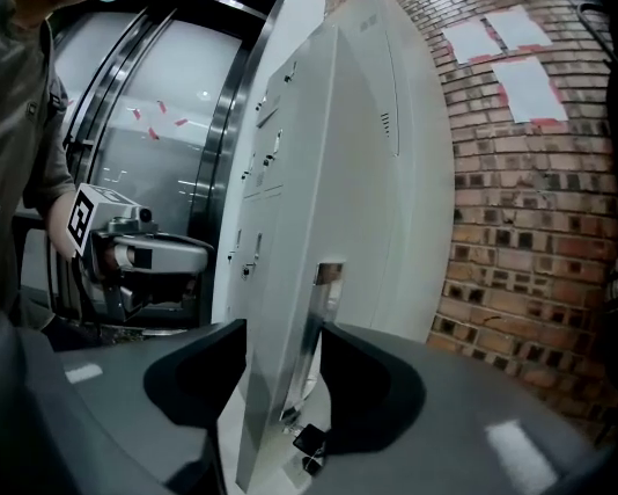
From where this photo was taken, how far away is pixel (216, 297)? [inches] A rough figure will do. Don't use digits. Thirty-seven inches.
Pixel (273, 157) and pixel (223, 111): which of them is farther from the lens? Pixel (223, 111).
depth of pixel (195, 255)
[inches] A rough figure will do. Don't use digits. Six inches.
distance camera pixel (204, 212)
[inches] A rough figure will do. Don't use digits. Thirty-nine inches.
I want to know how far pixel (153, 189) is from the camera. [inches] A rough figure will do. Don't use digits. Thirty-one inches.
